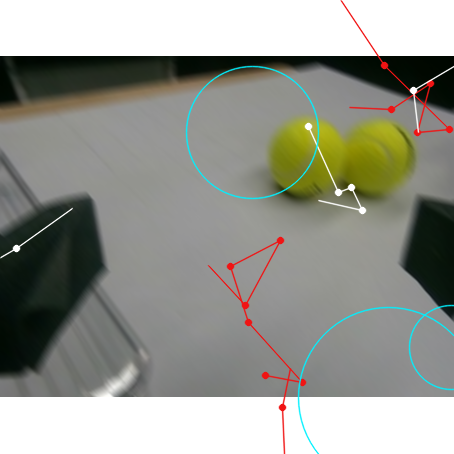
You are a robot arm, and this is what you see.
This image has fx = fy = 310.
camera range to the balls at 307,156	245 millimeters
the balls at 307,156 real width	63 millimeters
